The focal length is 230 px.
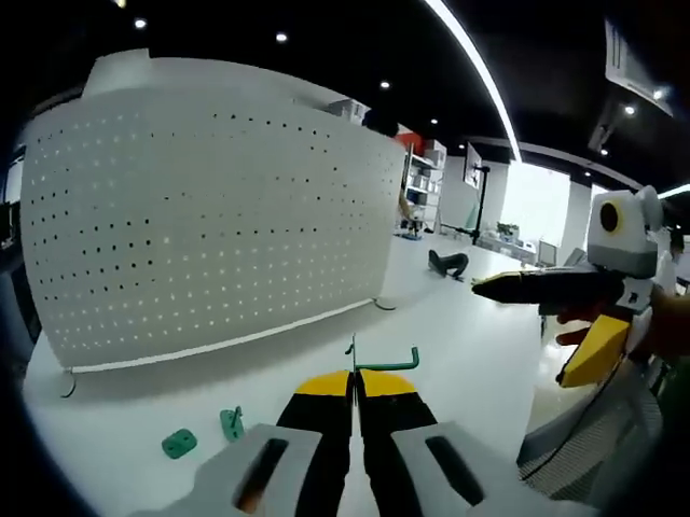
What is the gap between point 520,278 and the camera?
0.527 ft

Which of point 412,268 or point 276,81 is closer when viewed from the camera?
point 412,268

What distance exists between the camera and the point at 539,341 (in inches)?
16.09

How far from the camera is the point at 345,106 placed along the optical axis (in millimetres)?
2450

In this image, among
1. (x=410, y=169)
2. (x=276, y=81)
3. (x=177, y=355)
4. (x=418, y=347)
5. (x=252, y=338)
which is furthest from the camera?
(x=410, y=169)

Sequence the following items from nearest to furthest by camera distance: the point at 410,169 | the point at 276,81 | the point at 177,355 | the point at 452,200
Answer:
the point at 177,355 < the point at 276,81 < the point at 410,169 < the point at 452,200

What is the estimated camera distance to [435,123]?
12.498ft

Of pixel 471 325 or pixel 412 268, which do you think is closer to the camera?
pixel 471 325

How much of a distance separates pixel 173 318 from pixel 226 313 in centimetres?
8.7

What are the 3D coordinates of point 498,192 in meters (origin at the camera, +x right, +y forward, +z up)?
(3.317, 4.150, 1.606)

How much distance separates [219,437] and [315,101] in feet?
11.478

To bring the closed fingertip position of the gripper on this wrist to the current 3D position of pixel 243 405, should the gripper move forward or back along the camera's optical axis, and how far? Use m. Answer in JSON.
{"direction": "forward", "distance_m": 0.093}

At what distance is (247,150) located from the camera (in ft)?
0.811

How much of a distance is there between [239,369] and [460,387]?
336 millimetres

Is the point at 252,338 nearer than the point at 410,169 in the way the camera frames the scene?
Yes

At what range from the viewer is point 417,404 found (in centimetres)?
6.8

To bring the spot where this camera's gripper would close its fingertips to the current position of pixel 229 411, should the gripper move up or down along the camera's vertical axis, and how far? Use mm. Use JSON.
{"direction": "down", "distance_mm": 120}

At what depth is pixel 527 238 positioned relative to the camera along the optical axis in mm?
3793

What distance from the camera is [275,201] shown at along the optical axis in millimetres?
303

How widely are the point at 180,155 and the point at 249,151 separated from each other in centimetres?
9.3

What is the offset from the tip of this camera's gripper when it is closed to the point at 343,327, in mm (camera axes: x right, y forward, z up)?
(-11, 304, -73)

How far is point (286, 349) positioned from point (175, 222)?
0.252 meters

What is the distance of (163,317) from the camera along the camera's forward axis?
228 millimetres

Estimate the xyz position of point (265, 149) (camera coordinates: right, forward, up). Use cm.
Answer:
(-11.4, 26.4, 15.4)

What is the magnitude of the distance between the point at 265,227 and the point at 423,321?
1.247 ft

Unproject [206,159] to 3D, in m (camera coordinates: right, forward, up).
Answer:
(-0.175, 0.215, 0.126)

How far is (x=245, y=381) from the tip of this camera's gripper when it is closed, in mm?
221
